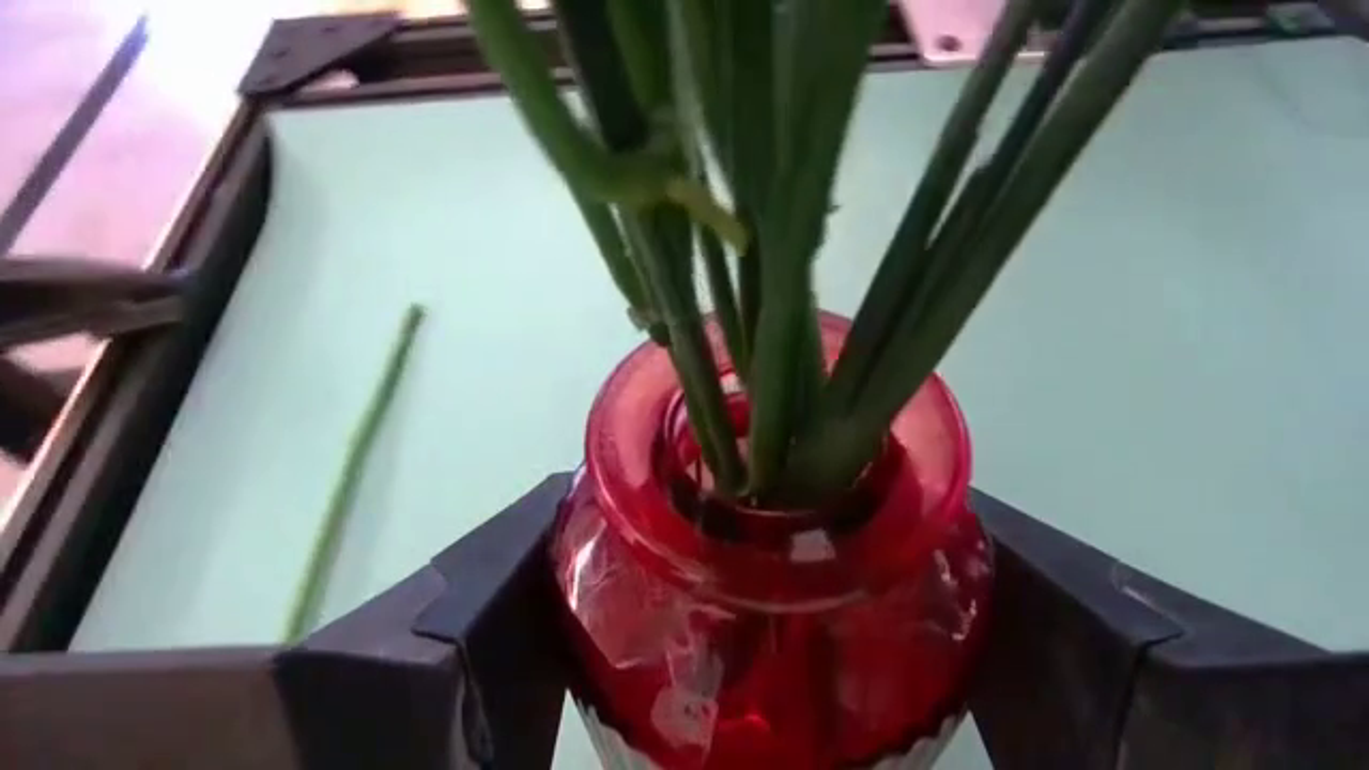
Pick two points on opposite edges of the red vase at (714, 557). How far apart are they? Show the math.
Real size ≈ 5.1 cm
Edges: (552, 557), (991, 557)
Apparent size = 991 - 552 = 439 px
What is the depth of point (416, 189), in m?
0.276
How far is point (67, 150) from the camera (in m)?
1.758
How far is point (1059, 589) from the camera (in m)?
0.070
